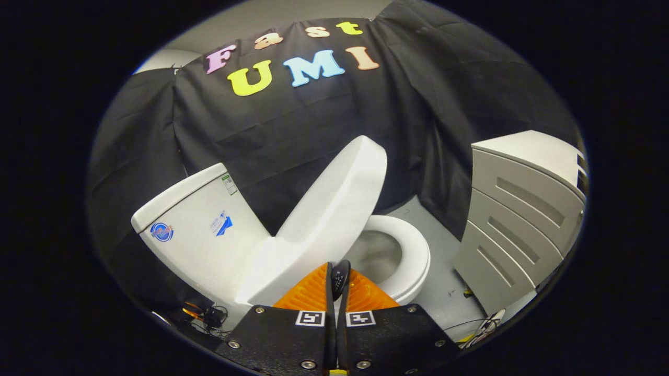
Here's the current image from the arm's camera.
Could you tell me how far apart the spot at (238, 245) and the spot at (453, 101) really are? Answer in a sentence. I get 129.3 cm.
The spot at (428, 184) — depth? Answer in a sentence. I'd say 119.6 cm.
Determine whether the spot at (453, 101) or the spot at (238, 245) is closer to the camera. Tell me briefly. the spot at (238, 245)
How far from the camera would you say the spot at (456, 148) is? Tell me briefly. Somewhere near 85.2 cm.
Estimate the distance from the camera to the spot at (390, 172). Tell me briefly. 120.4 cm.
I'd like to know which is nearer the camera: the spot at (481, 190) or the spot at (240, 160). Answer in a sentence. The spot at (481, 190) is nearer the lens.
